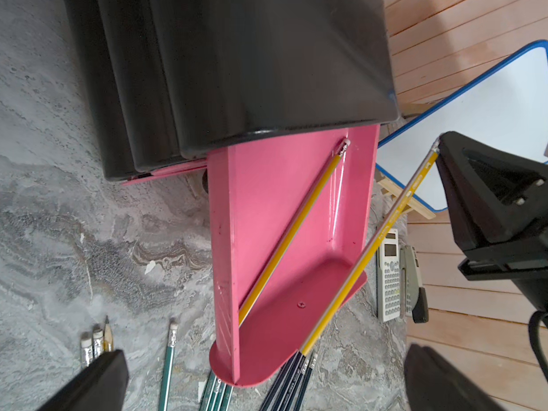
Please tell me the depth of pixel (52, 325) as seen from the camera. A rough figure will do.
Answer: Around 22 cm.
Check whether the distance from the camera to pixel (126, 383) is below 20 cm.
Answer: Yes.
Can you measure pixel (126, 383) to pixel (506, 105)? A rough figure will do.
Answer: Around 46 cm.
